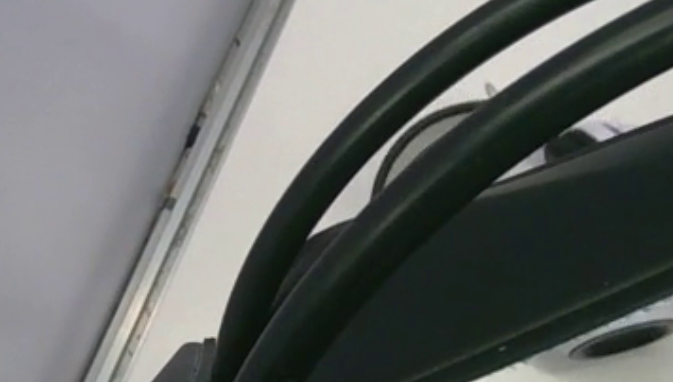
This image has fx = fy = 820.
Operator: So which is further, the spot at pixel (269, 343) or the spot at pixel (242, 229)?
Robot: The spot at pixel (242, 229).
Operator: For the log: distance between the spot at pixel (626, 292) and the spot at pixel (242, 229) (centimeters)?
Robot: 53.0 cm.
Operator: Guess how far the spot at pixel (10, 295) is from the lens. Report lengths in centimeters.
Robot: 49.0 cm.
Operator: Please determine how far apart the spot at pixel (403, 352) and the spot at pixel (377, 263) are. Report lengths in centimeters.
Robot: 1.2 cm.
